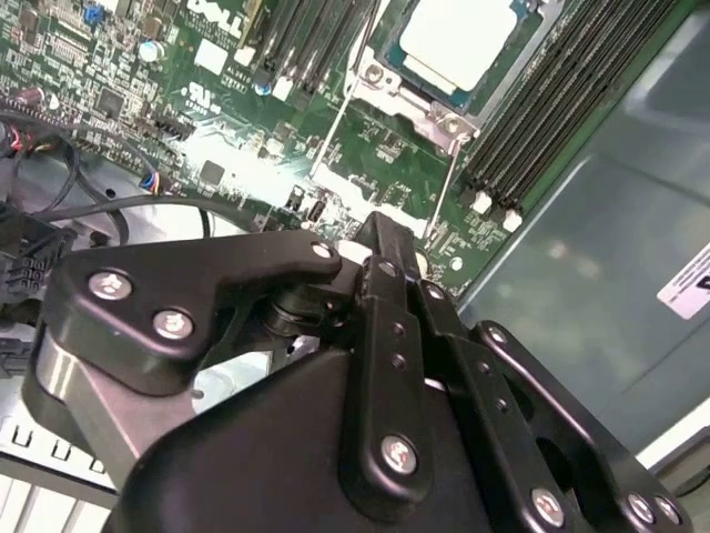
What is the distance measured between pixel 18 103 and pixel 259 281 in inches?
8.26

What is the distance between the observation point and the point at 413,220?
25.3 cm

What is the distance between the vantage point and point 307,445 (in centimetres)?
6.5

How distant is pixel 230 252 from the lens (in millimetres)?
94

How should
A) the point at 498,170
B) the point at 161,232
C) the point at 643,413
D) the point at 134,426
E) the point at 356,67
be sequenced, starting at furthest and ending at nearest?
the point at 161,232 → the point at 498,170 → the point at 356,67 → the point at 643,413 → the point at 134,426

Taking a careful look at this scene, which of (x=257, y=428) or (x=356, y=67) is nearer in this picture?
(x=257, y=428)

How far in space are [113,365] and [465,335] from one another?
0.269ft

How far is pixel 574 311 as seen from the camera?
18.9cm

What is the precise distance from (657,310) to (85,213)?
261 millimetres

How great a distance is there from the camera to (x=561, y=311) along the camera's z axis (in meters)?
0.20

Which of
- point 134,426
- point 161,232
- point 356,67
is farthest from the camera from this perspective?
point 161,232

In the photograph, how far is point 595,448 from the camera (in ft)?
0.30

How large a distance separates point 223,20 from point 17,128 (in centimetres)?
12.2

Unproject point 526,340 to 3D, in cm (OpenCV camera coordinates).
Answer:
(8.2, 3.6, 20.7)

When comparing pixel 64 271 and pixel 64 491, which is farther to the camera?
pixel 64 491

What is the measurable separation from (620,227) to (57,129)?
27.1 cm

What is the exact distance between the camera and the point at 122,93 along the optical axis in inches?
8.64

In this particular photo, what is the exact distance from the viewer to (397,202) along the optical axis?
0.25 m

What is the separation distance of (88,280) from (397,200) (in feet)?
0.64

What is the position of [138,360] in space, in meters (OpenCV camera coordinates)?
(-0.032, 0.014, 0.064)

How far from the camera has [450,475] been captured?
7.2 cm

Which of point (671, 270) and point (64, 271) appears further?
point (671, 270)

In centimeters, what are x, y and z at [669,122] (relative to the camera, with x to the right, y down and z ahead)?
(13.9, -6.2, 19.1)
